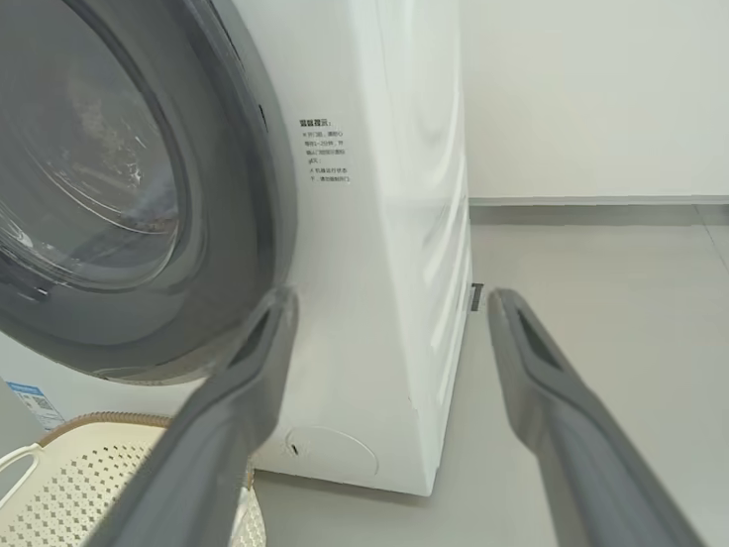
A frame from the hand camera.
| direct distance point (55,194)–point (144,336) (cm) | 15.3 |
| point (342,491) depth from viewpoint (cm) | 61.5 |
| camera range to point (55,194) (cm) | 45.3 |
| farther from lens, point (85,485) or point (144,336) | point (85,485) |
